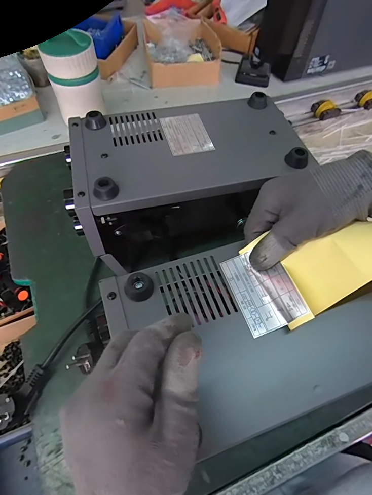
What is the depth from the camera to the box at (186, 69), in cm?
75.8
